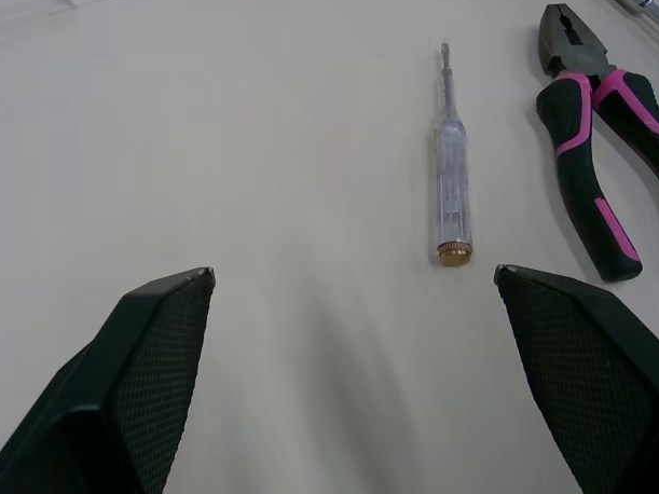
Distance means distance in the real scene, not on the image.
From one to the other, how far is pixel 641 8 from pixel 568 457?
27.3 centimetres

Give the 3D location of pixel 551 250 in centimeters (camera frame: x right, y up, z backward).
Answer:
(9.3, -0.2, -17.7)

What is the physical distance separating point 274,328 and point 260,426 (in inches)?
1.46

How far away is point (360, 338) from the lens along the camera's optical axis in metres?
0.17

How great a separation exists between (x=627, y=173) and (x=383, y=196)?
113mm

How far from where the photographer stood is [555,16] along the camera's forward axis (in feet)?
0.72

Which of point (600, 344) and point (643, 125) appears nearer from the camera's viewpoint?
point (600, 344)

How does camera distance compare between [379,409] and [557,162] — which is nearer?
[379,409]

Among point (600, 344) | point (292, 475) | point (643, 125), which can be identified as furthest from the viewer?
point (643, 125)

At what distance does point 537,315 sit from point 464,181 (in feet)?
0.37

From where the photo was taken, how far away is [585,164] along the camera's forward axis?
0.18m

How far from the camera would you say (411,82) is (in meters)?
0.23

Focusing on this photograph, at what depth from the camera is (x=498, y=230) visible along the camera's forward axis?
18.2 centimetres

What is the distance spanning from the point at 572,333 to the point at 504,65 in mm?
203

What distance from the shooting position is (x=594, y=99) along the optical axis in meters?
0.20

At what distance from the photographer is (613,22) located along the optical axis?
9.43 inches

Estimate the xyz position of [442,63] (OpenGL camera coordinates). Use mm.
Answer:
(63, 103, -234)

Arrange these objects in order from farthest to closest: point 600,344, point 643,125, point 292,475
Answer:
point 643,125 → point 292,475 → point 600,344

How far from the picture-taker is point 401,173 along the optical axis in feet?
0.65

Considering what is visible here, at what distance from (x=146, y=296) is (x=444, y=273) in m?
0.13

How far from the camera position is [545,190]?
19.1 centimetres

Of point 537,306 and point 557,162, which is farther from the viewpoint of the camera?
point 557,162

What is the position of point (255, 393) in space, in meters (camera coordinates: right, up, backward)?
(-0.028, -0.055, -0.160)
